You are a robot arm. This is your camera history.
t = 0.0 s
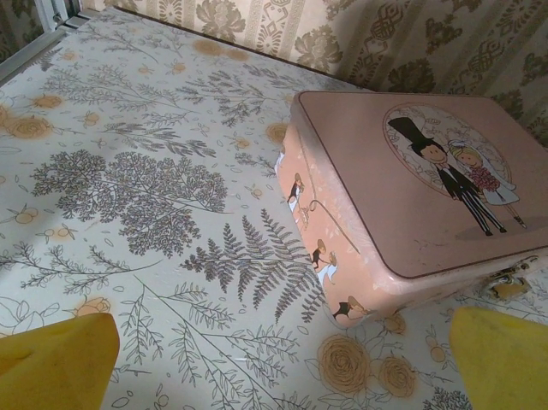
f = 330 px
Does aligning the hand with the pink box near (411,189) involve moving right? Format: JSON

{"value": true}

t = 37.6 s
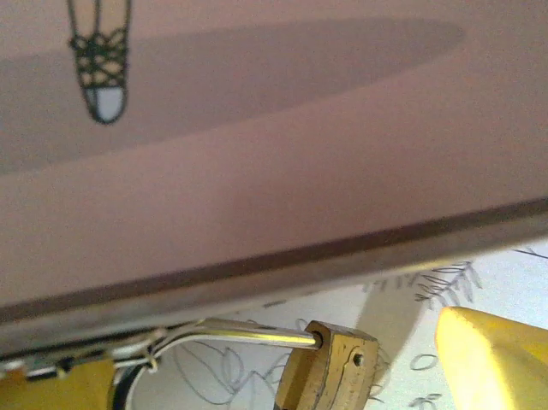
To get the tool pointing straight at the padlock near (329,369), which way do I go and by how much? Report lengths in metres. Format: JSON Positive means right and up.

{"right_m": 0.013, "up_m": -0.014}

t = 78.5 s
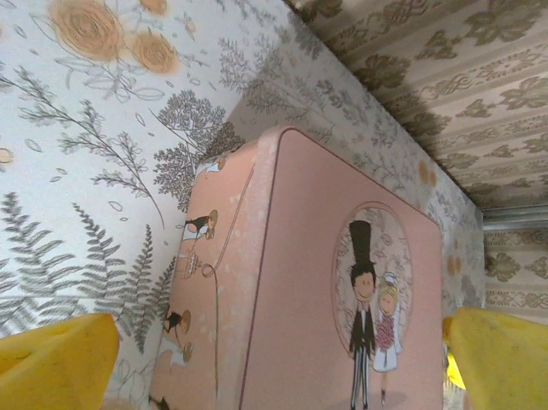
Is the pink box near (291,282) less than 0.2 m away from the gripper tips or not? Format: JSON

{"value": true}

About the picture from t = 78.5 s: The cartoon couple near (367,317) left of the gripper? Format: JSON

{"value": false}

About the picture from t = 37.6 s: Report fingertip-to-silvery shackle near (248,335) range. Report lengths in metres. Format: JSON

{"value_m": 0.010}

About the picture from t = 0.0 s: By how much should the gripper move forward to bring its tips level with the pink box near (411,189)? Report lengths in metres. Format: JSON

{"value_m": 0.149}

